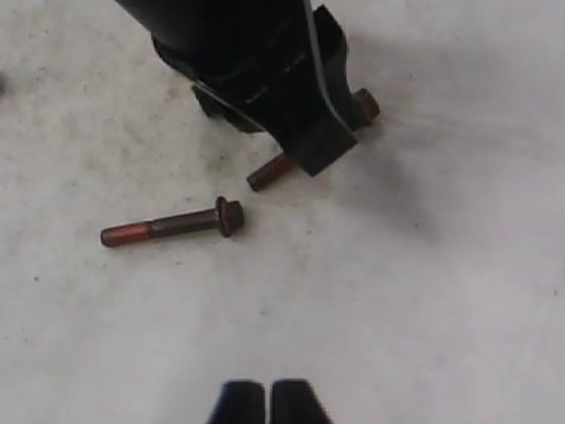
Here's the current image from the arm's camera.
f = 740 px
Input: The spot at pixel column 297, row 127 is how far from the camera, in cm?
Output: 25.2 centimetres
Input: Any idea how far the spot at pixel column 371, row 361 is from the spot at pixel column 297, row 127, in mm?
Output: 126 millimetres
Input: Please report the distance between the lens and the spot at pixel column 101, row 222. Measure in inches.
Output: 15.0 inches
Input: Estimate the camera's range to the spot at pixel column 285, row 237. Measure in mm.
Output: 357 millimetres
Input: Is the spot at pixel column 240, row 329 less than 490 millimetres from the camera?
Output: yes
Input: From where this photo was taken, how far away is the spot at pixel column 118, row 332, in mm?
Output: 356 millimetres
